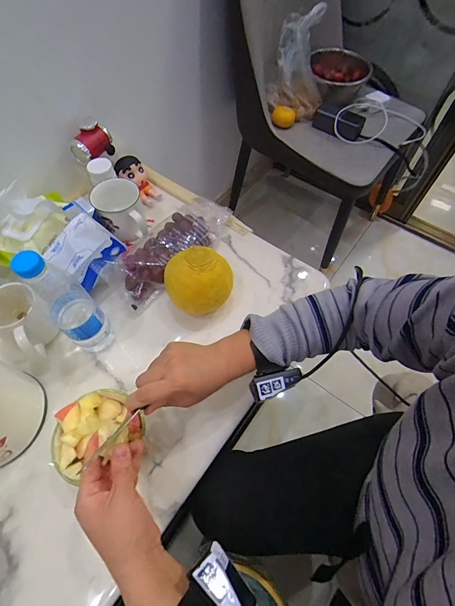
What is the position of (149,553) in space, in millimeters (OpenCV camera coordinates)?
(-73, 235, 297)

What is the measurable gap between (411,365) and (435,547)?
0.553 feet

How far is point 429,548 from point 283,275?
44.1cm

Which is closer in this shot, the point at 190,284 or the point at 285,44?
the point at 190,284

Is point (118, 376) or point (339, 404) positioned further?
point (339, 404)

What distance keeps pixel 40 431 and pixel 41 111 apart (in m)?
0.55

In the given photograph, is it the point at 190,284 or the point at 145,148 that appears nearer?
the point at 190,284

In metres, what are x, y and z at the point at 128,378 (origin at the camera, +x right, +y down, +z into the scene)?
(-0.160, 0.123, 0.512)

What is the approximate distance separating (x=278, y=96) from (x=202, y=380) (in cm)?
84.8

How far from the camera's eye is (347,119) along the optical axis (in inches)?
32.39

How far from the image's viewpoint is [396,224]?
128.6cm

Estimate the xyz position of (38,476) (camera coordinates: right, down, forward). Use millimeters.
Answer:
(-265, 244, 444)

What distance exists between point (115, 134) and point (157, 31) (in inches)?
15.02

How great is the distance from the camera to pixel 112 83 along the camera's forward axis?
1.00m

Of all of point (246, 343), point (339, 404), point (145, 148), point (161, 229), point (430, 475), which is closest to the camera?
point (430, 475)

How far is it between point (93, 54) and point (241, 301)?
928 mm

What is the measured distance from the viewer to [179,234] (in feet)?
1.96

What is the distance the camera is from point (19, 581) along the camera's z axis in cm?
39.1

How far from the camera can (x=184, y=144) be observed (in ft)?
3.54

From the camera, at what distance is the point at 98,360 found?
0.53 metres

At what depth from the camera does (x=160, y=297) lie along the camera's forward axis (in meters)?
0.58

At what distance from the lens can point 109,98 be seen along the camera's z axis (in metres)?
1.04

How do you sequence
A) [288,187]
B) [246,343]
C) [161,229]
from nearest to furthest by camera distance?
[246,343], [161,229], [288,187]
